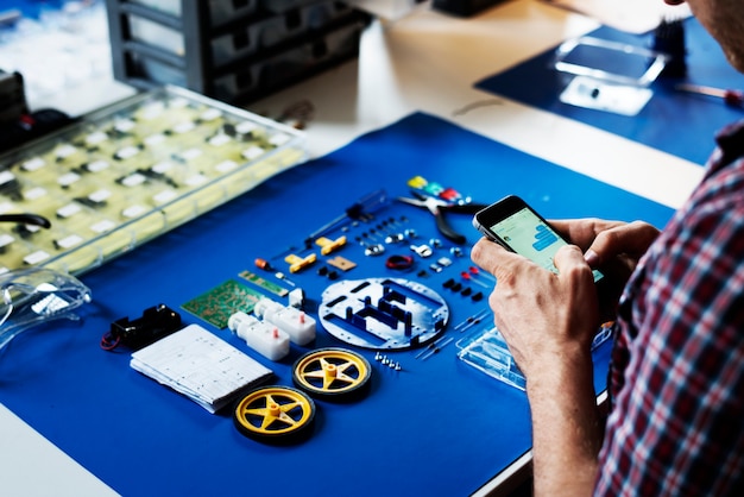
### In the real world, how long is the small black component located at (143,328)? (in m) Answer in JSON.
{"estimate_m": 0.07}

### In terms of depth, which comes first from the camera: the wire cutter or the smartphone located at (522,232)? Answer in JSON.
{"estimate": "smartphone"}

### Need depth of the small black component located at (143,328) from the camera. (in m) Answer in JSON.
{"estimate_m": 1.36}

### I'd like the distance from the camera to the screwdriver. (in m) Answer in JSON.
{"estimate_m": 1.85}

